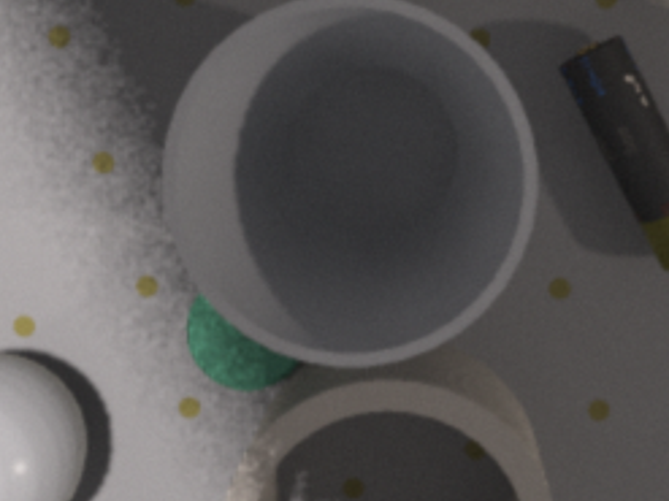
<question>From this vantage point, how far off is the cup at (350, 180) in cm?</question>
<answer>Around 31.3 cm.</answer>
<question>What distance is point (17, 418) from the camera at in cm?</question>
<answer>The camera is 29.3 cm from point (17, 418).</answer>
<question>Estimate how far the battery at (643, 155) lies from the cup at (350, 180) in the physical scene. (in cm)</question>
<answer>Roughly 8.9 cm.</answer>
<question>What's the range from the camera to the battery at (643, 155) in cm?</question>
<answer>Estimated at 28.7 cm.</answer>
<question>what depth is point (185, 282) at
(in cm)</question>
<answer>Approximately 32.8 cm.</answer>
<question>Give the depth of point (434, 410) relative to the camera. (in cm)</question>
<answer>I'd estimate 27.8 cm.</answer>
<question>Can you tell how far point (580, 155) is from the camera in cm?</question>
<answer>I'd estimate 30.9 cm.</answer>
<question>Give an estimate of the distance between point (101, 394) and point (434, 410). (in cm)</question>
<answer>Around 11.7 cm.</answer>
